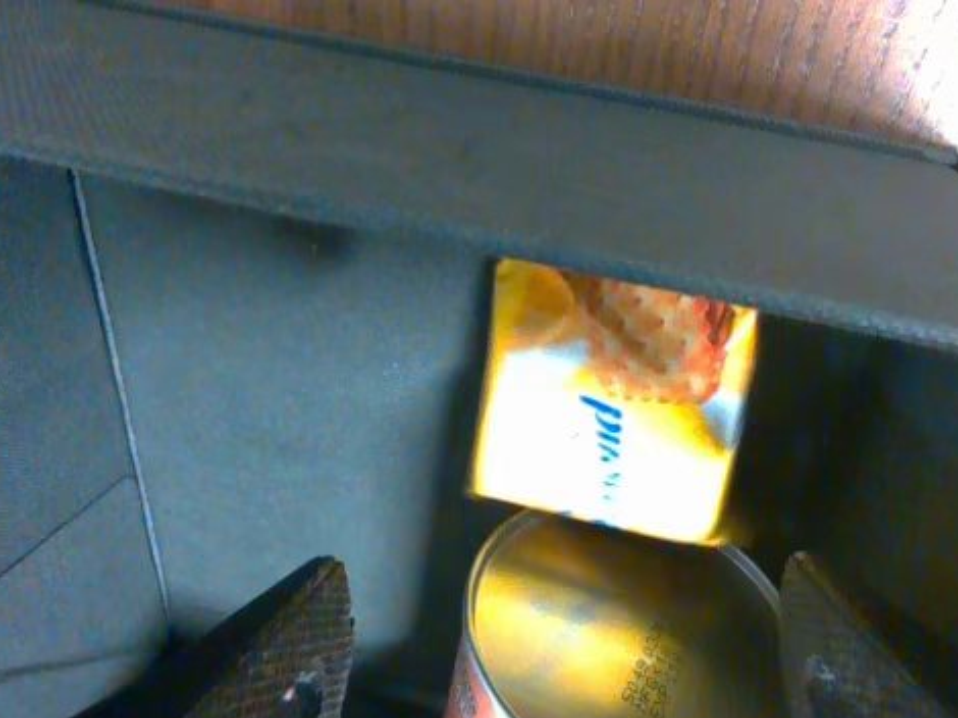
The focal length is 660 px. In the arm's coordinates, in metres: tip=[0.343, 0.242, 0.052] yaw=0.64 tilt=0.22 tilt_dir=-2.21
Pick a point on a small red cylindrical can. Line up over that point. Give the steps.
Small red cylindrical can: at (604, 610)
Where the gripper would land: (591, 476)
Offset right in the picture ≈ 0.004 m
Offset up in the picture ≈ -0.024 m
Picture right, in the arm's axes = (cos(yaw), sin(yaw)) = (cos(0.64), sin(0.64)) = (0.802, 0.597)
Picture up, in the arm's axes = (-sin(yaw), cos(yaw)) = (-0.597, 0.802)
Move = offset right × picture right + offset up × picture up = 0.004 × (0.802, 0.597) + (-0.024) × (-0.597, 0.802) = (0.018, -0.017) m
Target = tip + move = (0.343, 0.242) + (0.018, -0.017) = (0.361, 0.225) m
Length of the move = √(0.018² + (-0.017)²) = 0.025 m
Already lined up (within 0.02 m)? 0.025 ≥ 0.02, so no
